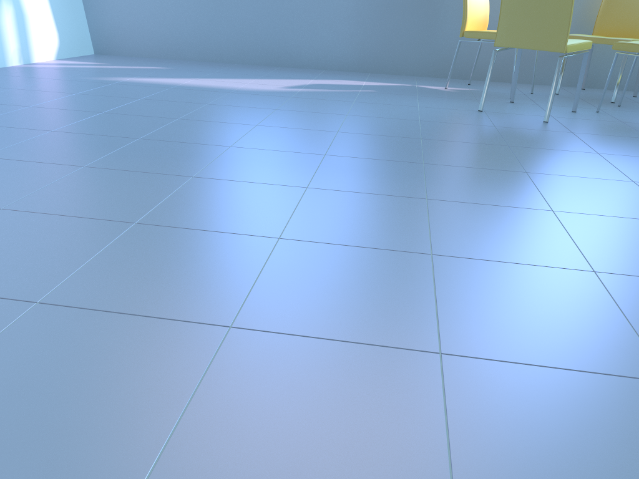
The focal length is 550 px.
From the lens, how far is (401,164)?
1.93m

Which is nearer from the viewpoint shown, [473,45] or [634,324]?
[634,324]

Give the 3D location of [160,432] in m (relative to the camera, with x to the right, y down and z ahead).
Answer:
(-0.20, 0.25, 0.71)

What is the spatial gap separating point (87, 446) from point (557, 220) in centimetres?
127

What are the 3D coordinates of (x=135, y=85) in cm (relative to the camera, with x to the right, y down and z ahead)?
(-107, -90, 321)

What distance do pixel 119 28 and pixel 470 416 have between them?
4530mm

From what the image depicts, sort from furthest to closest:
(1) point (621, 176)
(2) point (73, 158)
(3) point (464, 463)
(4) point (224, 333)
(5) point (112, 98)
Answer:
(5) point (112, 98)
(1) point (621, 176)
(2) point (73, 158)
(4) point (224, 333)
(3) point (464, 463)

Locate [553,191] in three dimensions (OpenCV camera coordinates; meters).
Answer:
(0.73, -0.15, 1.73)

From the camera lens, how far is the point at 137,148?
1.96m

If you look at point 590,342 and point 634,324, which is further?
point 634,324

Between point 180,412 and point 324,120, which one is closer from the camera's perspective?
point 180,412

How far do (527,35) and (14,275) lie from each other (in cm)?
257

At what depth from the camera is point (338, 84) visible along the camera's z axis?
12.0 feet

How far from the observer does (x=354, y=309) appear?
101 cm

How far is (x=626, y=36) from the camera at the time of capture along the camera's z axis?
12.1ft

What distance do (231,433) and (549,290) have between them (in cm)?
72

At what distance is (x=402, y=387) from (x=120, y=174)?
1.20 meters

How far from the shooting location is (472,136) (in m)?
2.41

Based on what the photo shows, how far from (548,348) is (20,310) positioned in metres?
0.90

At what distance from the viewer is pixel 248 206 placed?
147 centimetres

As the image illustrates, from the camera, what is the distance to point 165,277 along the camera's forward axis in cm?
109

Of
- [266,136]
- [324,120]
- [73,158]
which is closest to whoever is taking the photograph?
[73,158]

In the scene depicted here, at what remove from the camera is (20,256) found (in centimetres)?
114
